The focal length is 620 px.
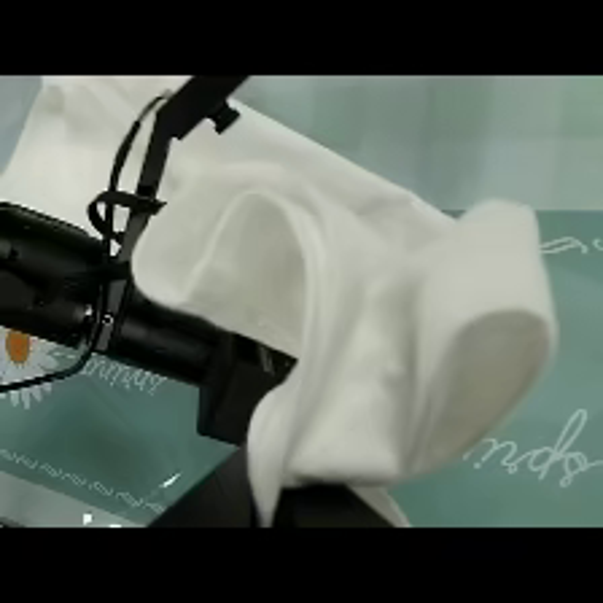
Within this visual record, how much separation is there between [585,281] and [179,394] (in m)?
0.310

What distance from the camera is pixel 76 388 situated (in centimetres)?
57.6

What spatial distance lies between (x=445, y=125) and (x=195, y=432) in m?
0.295

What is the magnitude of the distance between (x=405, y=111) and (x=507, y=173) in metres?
0.078

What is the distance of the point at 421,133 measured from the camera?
391 mm

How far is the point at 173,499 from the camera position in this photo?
0.519m

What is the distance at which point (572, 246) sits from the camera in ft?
1.143

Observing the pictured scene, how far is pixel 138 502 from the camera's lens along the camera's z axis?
54.2cm

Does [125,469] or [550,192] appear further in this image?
[125,469]

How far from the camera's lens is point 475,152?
0.374 meters

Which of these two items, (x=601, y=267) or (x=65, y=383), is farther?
(x=65, y=383)

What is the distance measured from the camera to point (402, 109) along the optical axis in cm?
39.6

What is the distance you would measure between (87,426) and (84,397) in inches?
1.09

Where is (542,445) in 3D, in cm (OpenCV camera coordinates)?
(16.4, 6.5, 36.2)

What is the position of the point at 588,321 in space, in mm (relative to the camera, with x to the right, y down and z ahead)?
(181, -7, 344)

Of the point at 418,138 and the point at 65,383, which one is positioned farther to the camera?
the point at 65,383

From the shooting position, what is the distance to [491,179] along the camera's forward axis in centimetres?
37.0

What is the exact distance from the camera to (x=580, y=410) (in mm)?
349

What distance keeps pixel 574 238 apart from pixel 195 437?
311mm

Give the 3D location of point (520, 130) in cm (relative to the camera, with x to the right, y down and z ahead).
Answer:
(15.1, -11.9, 36.0)

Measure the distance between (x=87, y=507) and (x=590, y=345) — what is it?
44.5 cm
